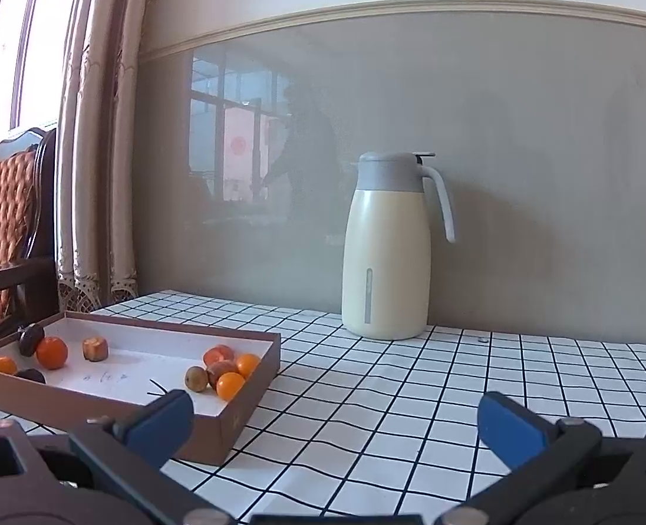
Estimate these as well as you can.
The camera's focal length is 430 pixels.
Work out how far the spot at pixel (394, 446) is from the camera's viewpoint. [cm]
~36.1 cm
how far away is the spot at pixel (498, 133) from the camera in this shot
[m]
~0.665 m
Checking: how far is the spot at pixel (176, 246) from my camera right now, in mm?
~947 mm
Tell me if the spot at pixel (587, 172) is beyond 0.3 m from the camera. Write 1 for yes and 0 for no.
1
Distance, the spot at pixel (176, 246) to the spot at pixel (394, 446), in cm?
~73.2 cm
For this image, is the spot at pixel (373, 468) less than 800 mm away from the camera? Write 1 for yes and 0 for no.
1
